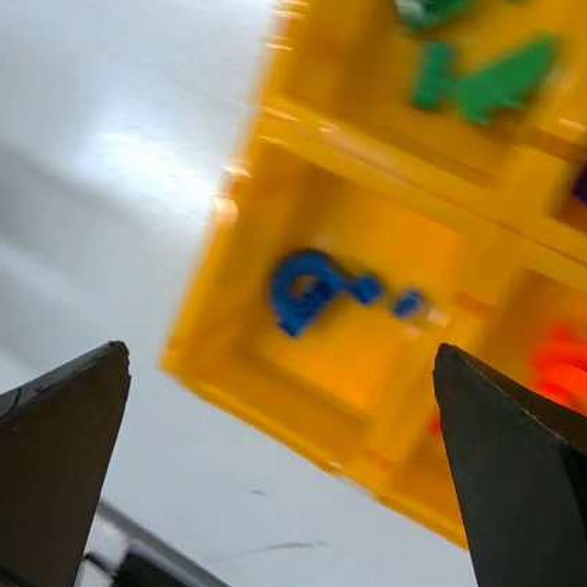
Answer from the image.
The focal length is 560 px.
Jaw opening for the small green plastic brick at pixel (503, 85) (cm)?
2.1 cm

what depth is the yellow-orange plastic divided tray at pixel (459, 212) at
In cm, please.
22.4 cm

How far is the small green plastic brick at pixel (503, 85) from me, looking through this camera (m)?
0.245 m

